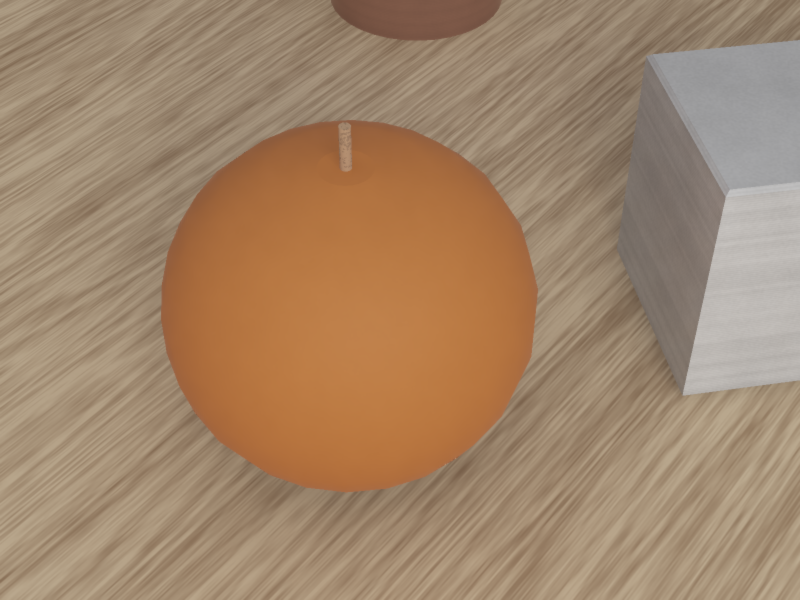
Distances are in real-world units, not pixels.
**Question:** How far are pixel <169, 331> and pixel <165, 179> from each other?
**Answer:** distance from pixel <169, 331> to pixel <165, 179> is roughly 119 mm

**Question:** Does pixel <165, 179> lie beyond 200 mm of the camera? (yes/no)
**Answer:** yes

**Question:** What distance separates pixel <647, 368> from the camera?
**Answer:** The distance from the camera to pixel <647, 368> is 331 mm.

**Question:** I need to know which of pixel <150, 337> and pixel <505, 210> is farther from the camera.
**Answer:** Comparing how far pixel <150, 337> and pixel <505, 210> are from the camera, the farther is pixel <150, 337>.

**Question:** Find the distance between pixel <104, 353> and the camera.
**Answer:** The range from the camera to pixel <104, 353> is 335 mm.

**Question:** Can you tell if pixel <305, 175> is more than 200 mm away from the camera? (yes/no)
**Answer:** yes

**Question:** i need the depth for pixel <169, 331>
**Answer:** Pixel <169, 331> lies at roughly 276 mm from the camera.

